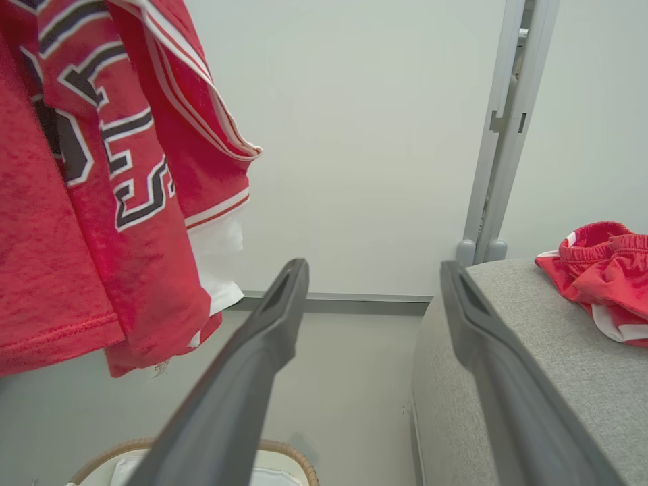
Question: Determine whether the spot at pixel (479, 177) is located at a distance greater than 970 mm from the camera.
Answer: no

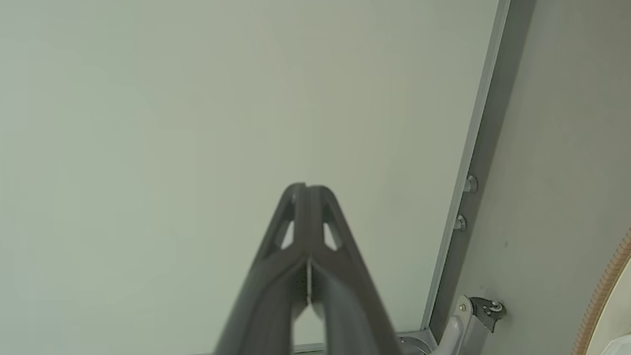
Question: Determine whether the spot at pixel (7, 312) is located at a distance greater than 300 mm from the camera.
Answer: yes

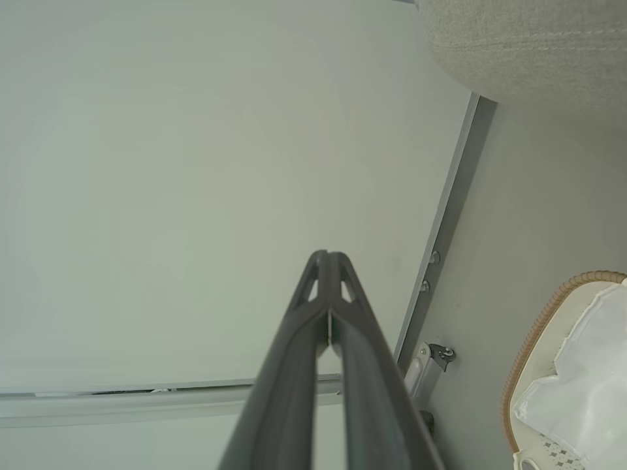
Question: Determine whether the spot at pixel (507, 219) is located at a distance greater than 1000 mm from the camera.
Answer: no

